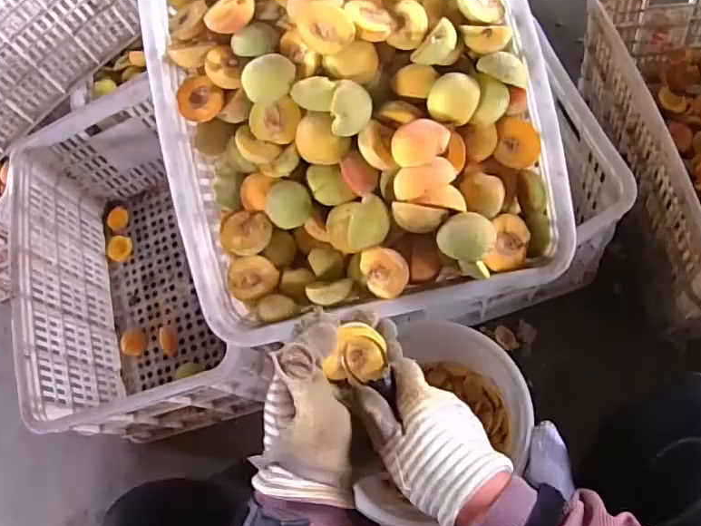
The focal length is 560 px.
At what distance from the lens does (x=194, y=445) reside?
1012 mm

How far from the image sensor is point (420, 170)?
470 millimetres

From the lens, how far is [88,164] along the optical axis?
970 mm

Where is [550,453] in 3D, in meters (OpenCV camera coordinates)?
(0.214, 0.198, 0.540)

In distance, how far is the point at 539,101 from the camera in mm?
481

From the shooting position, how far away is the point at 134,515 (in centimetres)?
44.0

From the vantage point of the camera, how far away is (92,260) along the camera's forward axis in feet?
3.300

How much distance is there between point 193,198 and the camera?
52.6 cm

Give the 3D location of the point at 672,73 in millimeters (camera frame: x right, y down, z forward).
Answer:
(573, -351, 834)

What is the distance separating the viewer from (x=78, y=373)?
0.837 metres

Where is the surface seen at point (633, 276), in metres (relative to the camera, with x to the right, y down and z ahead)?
(0.452, 0.013, 0.811)

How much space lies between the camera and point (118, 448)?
958 mm
